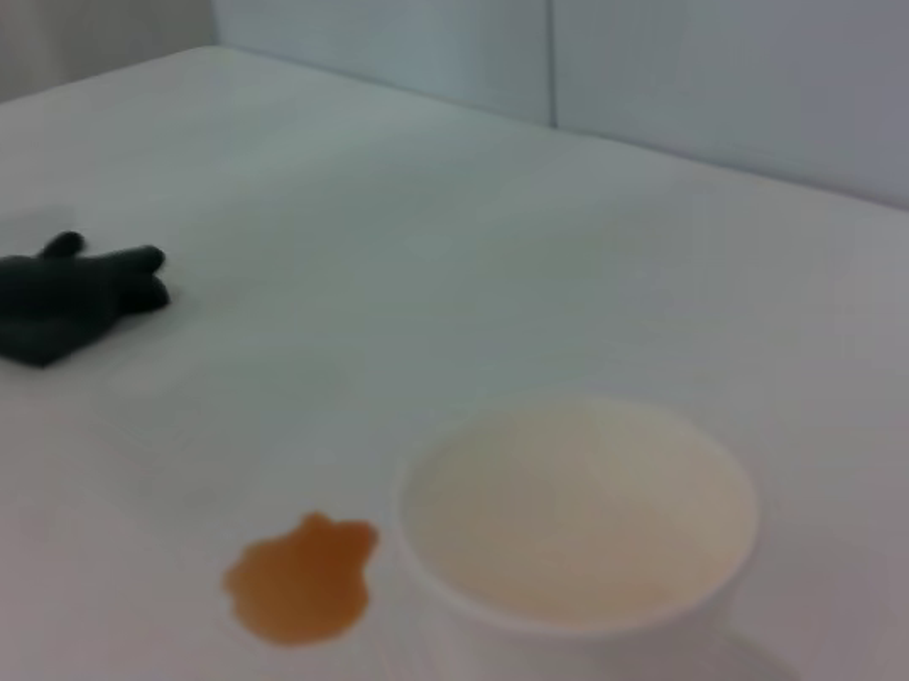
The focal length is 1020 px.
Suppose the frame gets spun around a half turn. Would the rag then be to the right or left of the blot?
right
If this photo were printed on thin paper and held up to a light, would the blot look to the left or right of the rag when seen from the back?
left
